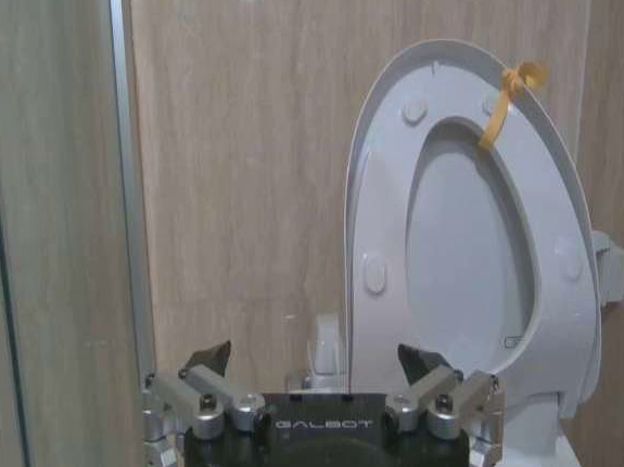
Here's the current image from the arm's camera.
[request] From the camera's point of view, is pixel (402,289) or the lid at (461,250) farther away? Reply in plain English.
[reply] Out of the lid at (461,250) and pixel (402,289), the one further from the camera is the lid at (461,250).
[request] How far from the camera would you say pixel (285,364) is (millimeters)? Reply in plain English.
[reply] Pixel (285,364) is at a depth of 825 mm.
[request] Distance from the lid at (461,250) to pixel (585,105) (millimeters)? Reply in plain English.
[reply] The Euclidean distance from pixel (585,105) to the lid at (461,250) measures 550 mm.
